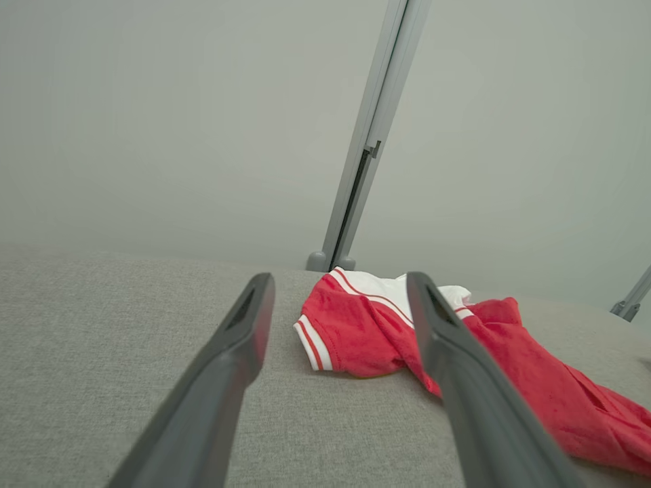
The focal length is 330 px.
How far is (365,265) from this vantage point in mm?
780

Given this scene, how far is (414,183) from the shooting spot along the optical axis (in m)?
0.71

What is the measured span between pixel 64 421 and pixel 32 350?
6.8cm

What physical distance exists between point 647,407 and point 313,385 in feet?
1.16

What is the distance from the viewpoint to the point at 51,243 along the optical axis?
648 millimetres

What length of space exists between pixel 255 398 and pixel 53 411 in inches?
4.44

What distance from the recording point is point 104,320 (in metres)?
0.26

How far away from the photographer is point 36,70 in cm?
52.4

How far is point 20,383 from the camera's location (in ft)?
0.66

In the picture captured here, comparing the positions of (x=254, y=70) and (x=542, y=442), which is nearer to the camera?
(x=542, y=442)

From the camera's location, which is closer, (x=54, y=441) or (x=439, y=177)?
(x=54, y=441)

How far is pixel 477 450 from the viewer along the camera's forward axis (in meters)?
0.06

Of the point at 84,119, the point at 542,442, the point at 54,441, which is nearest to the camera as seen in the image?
the point at 542,442

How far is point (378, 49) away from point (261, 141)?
0.856 ft

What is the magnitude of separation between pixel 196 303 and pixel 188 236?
415 millimetres

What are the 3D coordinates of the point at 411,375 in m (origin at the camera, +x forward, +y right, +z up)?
(0.272, 0.072, -0.111)

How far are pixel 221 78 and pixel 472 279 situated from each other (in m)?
0.72

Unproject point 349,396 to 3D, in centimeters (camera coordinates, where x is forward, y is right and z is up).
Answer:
(23.9, 1.8, -11.3)

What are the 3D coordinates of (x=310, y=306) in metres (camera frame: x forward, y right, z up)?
(0.280, -0.012, -0.053)

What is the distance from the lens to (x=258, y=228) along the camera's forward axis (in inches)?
27.46

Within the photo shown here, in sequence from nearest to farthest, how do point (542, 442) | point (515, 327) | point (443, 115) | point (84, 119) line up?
point (542, 442)
point (515, 327)
point (84, 119)
point (443, 115)

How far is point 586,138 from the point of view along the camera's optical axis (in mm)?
711
